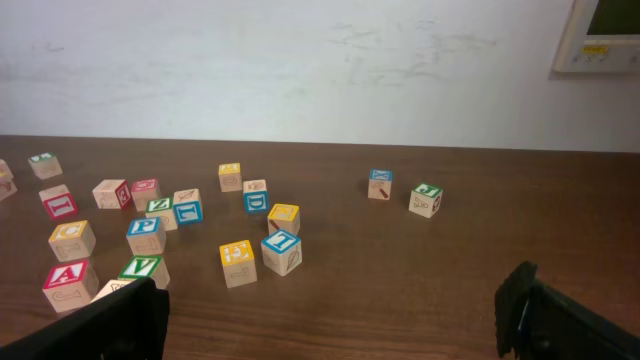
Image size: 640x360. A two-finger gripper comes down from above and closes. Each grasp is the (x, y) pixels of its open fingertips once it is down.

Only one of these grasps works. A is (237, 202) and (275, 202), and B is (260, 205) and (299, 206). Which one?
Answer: A

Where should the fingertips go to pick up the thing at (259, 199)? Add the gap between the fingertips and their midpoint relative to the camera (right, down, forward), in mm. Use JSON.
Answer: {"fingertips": [[237, 203], [275, 199]], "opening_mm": 52, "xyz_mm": [-83, 31, 446]}

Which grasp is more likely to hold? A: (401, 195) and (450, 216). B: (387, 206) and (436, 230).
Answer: A

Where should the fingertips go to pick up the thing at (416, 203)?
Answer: [[402, 200], [447, 209]]

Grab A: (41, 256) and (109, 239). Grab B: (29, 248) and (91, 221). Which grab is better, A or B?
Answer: A

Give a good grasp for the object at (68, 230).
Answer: [[50, 252], [102, 242]]

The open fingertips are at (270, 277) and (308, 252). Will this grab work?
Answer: Yes

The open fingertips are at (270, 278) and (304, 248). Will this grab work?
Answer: Yes

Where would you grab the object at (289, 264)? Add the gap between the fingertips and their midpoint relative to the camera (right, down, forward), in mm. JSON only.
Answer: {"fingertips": [[258, 249], [304, 274]], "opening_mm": 64, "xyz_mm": [-39, 87, 346]}

